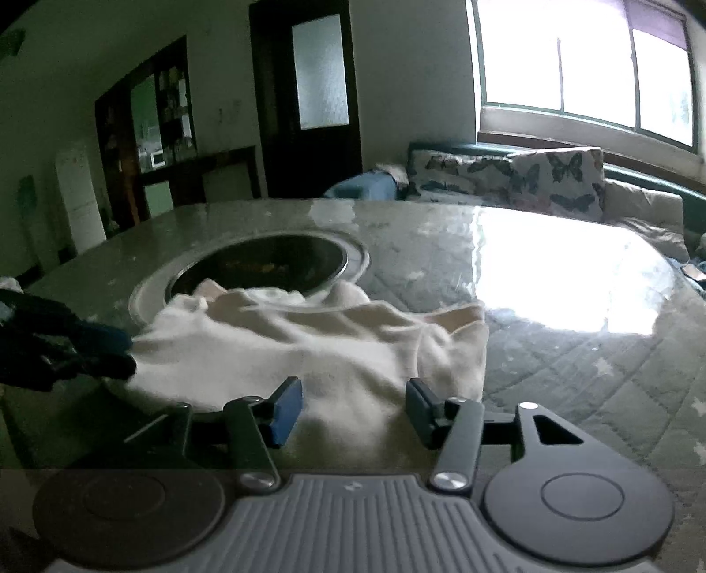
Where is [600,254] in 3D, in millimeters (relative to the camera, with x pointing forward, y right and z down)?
(368, 352, -73)

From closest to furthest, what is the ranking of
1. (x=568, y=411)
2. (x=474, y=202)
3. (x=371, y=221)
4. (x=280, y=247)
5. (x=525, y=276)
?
(x=568, y=411) < (x=525, y=276) < (x=280, y=247) < (x=371, y=221) < (x=474, y=202)

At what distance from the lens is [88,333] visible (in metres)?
0.177

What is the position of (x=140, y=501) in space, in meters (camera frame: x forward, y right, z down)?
(0.046, -0.043, 0.039)

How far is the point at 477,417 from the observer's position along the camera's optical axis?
82mm

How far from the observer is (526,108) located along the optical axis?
2019 mm

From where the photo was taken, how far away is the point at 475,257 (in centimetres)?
37.5

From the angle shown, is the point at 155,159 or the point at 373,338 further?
the point at 155,159

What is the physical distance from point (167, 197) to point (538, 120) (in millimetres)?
3828

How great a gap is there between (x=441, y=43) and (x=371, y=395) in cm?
221.9

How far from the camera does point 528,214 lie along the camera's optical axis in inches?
21.18

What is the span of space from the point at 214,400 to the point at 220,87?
3.053m

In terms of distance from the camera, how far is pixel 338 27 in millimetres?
1972

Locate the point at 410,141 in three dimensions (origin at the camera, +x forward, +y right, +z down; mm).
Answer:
(1954, 366, -1093)

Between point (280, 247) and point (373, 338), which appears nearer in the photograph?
point (373, 338)

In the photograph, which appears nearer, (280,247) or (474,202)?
(280,247)

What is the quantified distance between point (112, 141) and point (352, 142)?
347.4cm

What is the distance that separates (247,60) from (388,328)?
2859 millimetres

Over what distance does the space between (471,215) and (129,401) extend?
1.805 ft

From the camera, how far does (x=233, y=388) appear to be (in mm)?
157

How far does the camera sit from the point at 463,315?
0.234m

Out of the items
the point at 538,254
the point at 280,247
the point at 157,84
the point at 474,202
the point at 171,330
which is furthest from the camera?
the point at 157,84

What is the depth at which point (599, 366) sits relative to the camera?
19.5 centimetres
